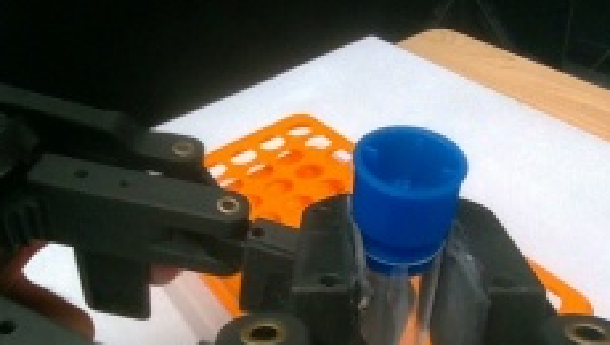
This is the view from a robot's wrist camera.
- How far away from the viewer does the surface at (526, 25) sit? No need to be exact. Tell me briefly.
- Estimated at 154cm.
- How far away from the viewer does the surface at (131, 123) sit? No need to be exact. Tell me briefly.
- Estimated at 16cm.
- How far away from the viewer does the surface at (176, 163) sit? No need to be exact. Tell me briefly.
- Estimated at 15cm.
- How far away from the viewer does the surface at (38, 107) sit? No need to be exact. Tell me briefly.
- Estimated at 15cm.
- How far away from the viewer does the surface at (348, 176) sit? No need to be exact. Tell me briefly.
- Estimated at 35cm.
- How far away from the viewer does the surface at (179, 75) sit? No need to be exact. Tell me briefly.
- Estimated at 119cm.
